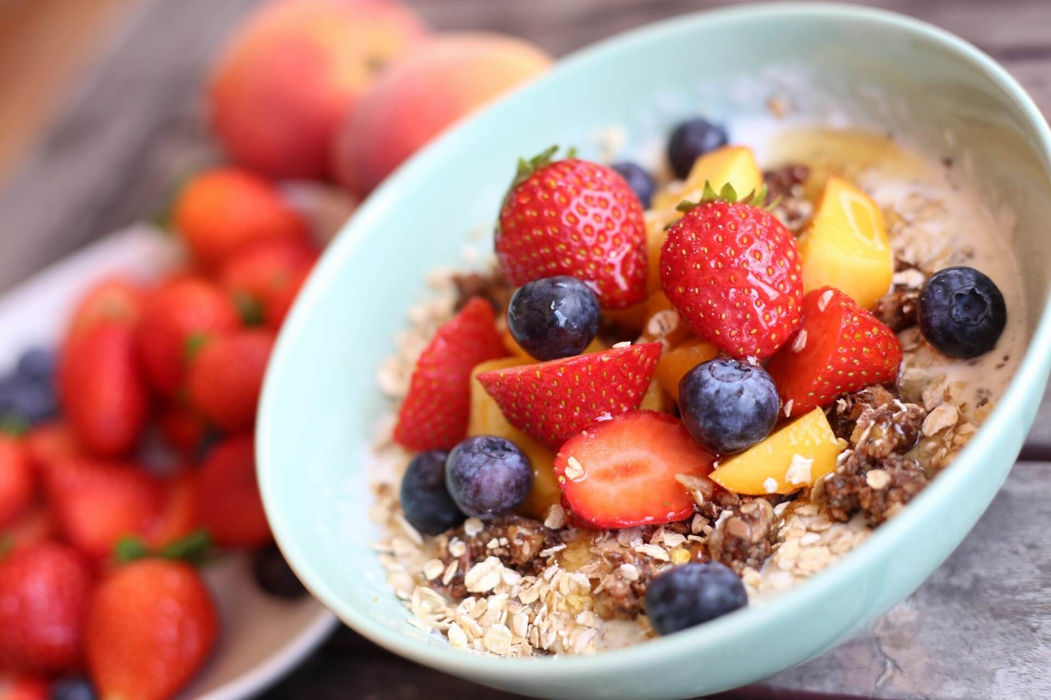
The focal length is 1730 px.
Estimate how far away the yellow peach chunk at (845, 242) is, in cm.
31.6
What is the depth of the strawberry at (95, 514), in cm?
40.6
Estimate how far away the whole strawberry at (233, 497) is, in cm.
38.2
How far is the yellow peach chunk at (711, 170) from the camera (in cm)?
33.4
